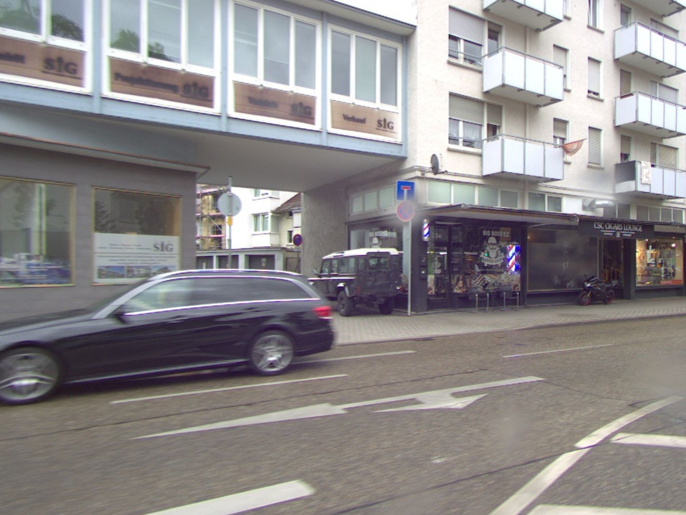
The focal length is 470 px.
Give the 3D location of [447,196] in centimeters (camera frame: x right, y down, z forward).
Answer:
(356, -196, 1574)

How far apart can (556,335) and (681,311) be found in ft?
30.5

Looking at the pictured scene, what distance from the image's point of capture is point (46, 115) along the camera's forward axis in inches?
465

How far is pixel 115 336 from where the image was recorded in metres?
6.14

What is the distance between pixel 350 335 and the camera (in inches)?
295

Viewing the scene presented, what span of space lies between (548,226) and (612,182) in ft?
14.2

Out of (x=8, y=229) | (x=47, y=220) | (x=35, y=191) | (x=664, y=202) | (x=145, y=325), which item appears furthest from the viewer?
(x=664, y=202)

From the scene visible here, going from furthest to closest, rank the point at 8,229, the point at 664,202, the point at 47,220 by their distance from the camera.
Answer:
the point at 664,202, the point at 47,220, the point at 8,229

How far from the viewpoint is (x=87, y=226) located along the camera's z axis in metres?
12.3

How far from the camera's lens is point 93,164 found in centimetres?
1240

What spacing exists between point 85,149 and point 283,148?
17.9 ft

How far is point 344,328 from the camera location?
757 cm

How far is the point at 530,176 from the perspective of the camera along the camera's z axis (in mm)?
17380

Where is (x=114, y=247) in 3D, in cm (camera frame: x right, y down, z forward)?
(-585, -25, 1277)

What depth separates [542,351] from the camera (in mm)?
8066

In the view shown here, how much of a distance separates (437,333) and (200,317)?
19.2ft

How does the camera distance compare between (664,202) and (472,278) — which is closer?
(472,278)

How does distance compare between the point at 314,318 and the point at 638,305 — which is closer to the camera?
the point at 314,318

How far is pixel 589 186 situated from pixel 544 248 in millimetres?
3782

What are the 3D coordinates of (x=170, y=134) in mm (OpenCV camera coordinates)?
(-4827, -3339, 13841)

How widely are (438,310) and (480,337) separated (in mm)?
4891

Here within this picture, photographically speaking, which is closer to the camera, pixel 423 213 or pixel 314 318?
pixel 314 318

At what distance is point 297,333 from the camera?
23.4 feet
